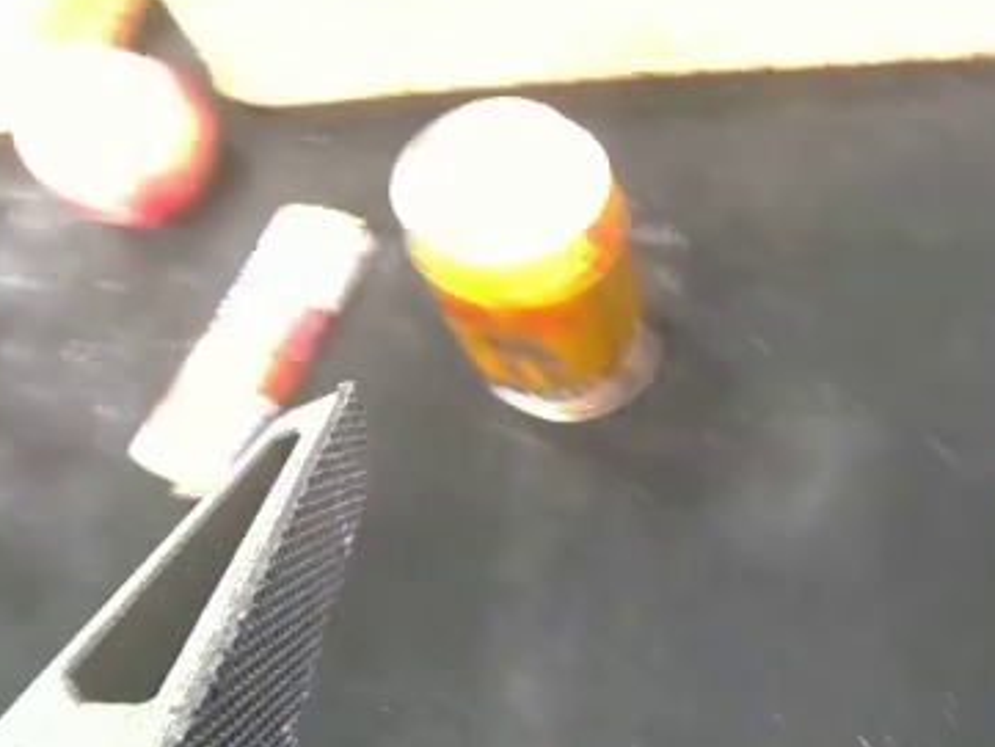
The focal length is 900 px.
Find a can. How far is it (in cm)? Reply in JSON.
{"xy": [511, 210], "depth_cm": 26.3}
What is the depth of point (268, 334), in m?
0.356
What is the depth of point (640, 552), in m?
0.304
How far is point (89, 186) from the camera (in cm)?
38.5
